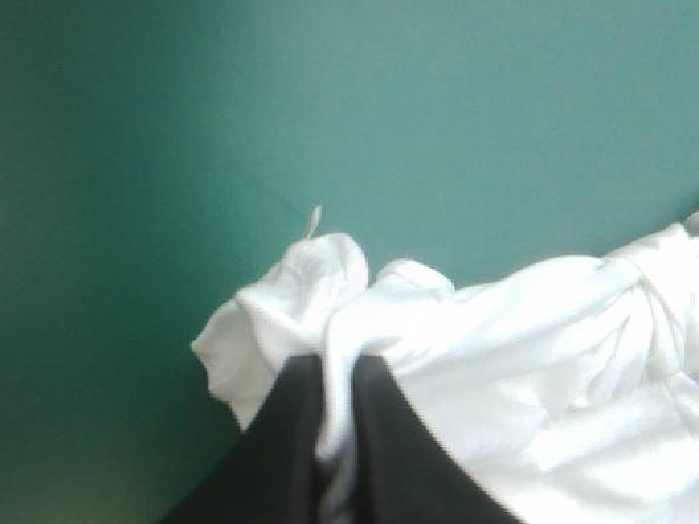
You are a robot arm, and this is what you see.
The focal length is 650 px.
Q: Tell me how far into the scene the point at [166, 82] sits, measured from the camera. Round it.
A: Along the camera's viewing axis, the point at [166, 82] is 13 inches out.
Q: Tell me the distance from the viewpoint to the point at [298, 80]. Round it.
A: The point at [298, 80] sits 13 inches from the camera.
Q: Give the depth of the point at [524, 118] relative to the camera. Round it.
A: The z-distance from the camera to the point at [524, 118] is 13 inches.
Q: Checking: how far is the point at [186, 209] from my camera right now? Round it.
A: Along the camera's viewing axis, the point at [186, 209] is 12 inches out.
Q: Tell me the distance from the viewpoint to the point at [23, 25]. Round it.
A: Along the camera's viewing axis, the point at [23, 25] is 13 inches out.
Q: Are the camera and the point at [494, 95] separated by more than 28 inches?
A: no
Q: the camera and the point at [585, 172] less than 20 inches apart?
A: yes
